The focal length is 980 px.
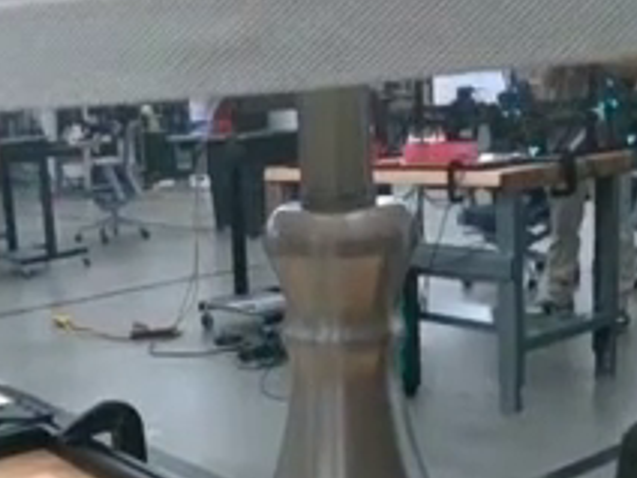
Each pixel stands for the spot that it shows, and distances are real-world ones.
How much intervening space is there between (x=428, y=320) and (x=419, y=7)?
4395 mm

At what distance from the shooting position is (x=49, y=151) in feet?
17.782

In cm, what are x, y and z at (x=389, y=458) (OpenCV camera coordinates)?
(1.8, 5.9, 26.2)

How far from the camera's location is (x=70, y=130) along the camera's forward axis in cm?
547.4

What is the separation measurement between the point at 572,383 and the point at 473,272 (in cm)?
55.9

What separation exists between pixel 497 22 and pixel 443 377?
12.613 feet

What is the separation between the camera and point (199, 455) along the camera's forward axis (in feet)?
9.484

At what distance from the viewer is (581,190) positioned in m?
3.932

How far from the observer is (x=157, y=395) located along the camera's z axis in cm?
347.2

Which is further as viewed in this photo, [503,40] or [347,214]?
[347,214]

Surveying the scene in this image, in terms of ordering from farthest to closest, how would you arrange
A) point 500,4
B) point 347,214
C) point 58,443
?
point 58,443 → point 347,214 → point 500,4

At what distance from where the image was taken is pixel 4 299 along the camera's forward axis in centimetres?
470.5

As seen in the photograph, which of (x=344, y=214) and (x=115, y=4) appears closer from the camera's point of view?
(x=115, y=4)

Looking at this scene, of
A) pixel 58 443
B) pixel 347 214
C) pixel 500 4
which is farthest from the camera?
pixel 58 443

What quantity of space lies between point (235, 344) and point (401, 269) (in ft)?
12.704

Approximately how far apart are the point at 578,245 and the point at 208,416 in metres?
1.638

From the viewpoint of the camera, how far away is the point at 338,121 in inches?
9.65

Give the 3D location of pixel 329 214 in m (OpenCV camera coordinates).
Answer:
(0.002, -0.006, 0.251)

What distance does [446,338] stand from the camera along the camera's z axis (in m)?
4.499

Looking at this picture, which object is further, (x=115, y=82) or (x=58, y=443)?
(x=58, y=443)

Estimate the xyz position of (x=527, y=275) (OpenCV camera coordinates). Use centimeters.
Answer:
(75.4, 14.2, 376.4)

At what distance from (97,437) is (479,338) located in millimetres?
3807

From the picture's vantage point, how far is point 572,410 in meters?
3.483
